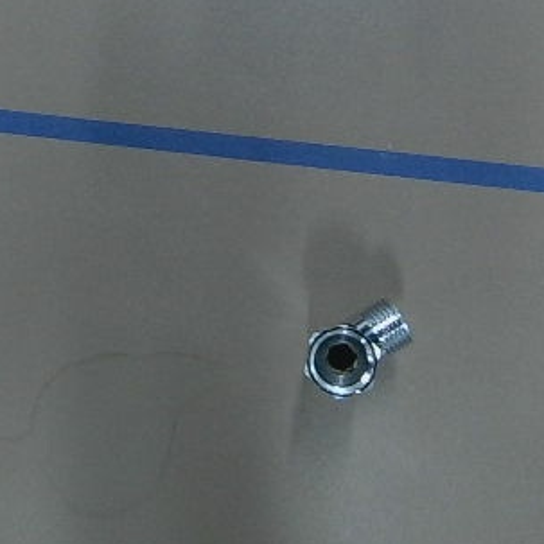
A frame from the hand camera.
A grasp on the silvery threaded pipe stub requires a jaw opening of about 22 millimeters.
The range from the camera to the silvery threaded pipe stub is 302 millimeters.
